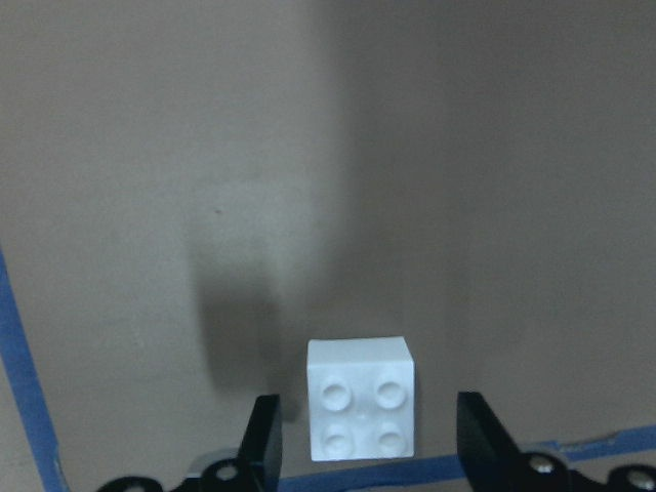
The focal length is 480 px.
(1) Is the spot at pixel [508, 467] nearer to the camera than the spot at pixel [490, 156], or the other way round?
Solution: spot at pixel [508, 467]
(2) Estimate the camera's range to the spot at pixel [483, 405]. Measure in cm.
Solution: 14.2
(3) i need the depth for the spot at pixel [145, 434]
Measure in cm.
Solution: 16.5
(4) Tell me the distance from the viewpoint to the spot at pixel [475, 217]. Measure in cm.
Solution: 15.3
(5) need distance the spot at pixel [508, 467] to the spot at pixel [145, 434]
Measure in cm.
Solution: 12.0
